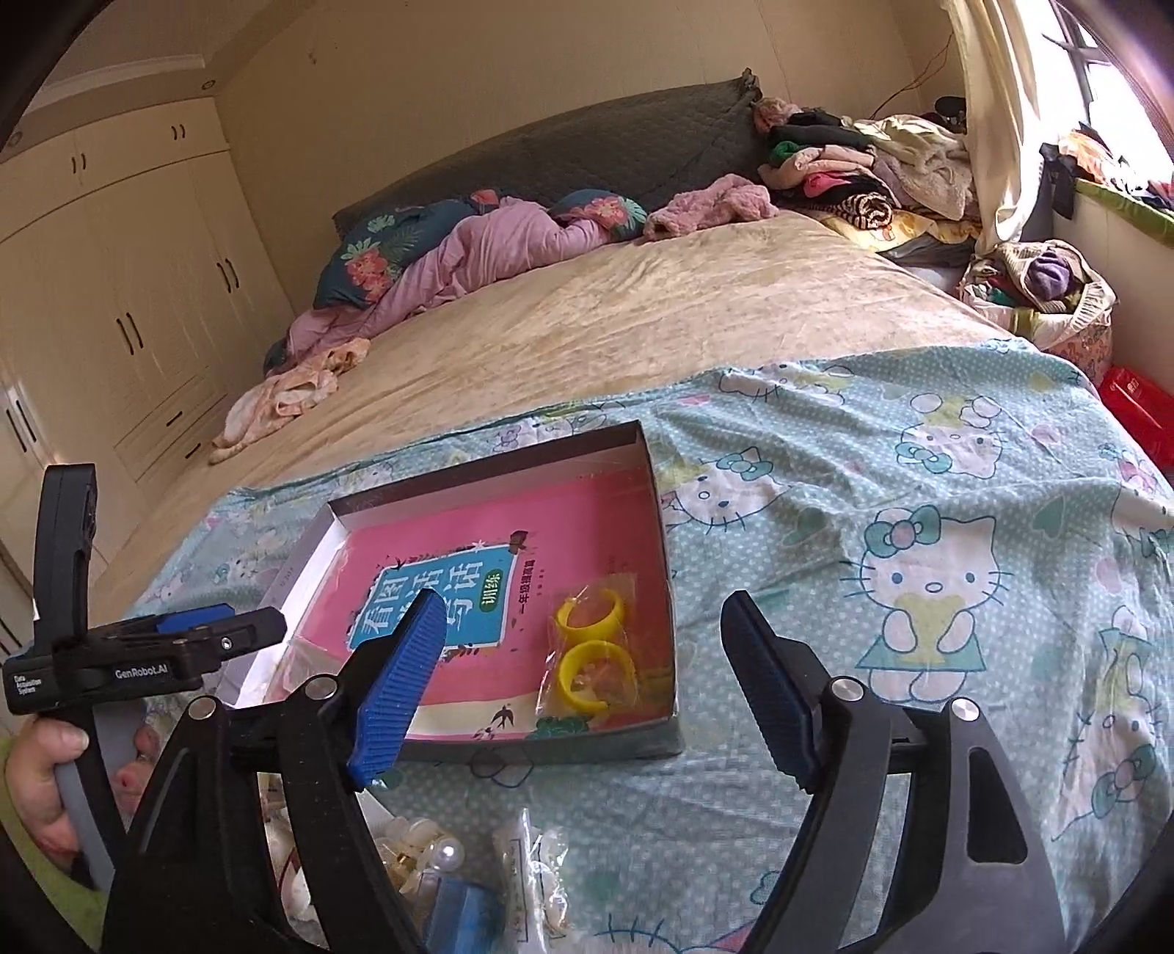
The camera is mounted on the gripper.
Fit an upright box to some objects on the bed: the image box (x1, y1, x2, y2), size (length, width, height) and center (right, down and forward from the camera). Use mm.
clear plastic packet: [536, 574, 640, 722], [77, 48, 19], [3, 83, 211] mm

